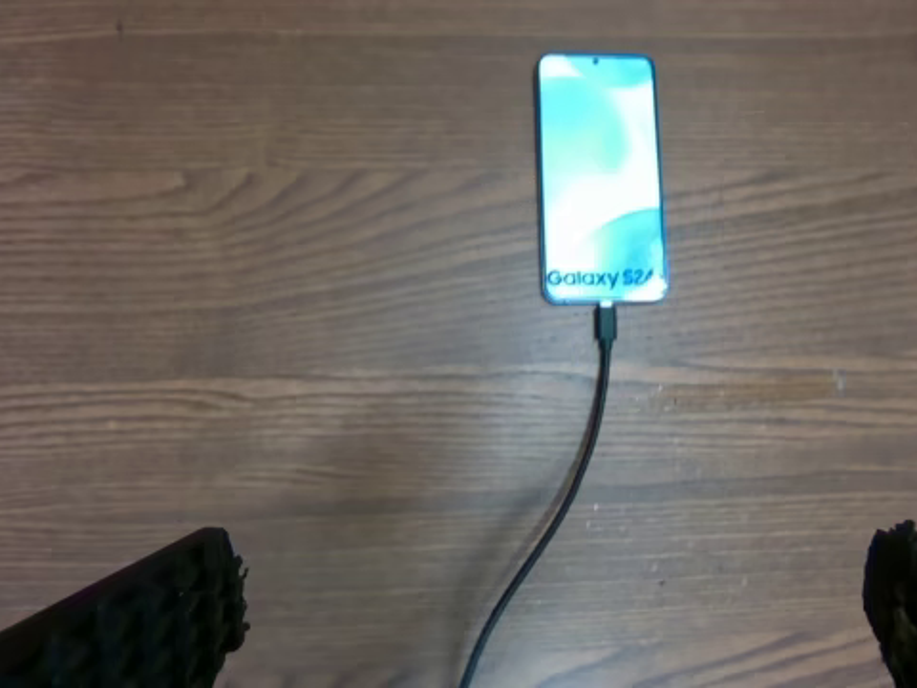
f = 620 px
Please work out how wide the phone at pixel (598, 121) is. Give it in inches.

2.9 in

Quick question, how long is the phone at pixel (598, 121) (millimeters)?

157 mm

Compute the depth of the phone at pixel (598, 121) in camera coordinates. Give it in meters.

0.384 m

